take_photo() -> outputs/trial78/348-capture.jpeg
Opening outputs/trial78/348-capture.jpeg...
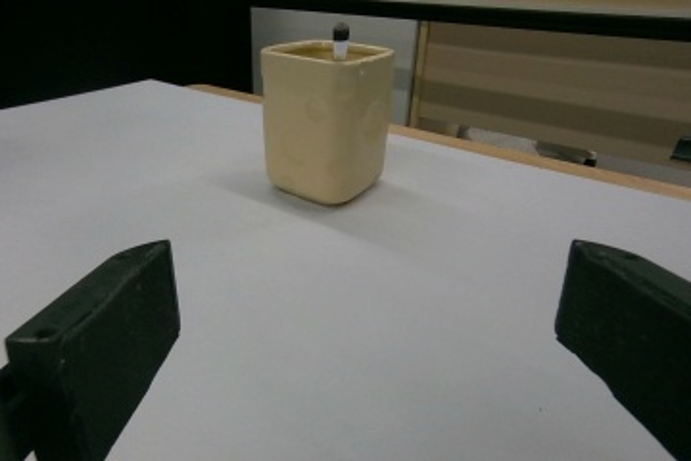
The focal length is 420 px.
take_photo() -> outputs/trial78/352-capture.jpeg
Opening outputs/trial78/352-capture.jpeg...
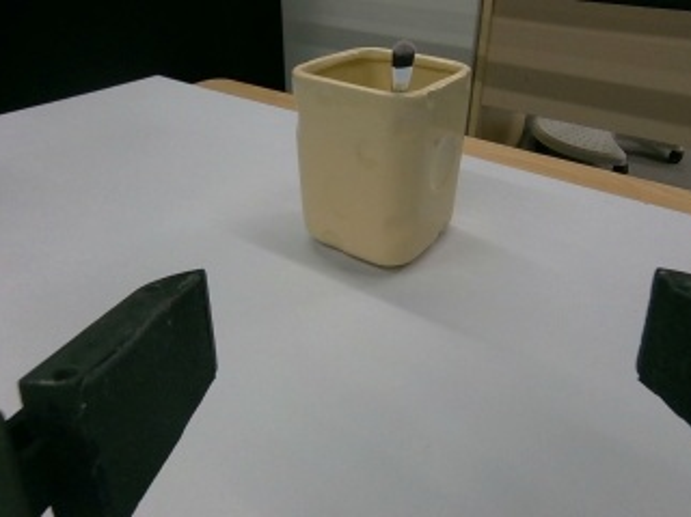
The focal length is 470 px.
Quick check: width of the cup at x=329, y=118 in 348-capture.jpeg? 9.8 cm
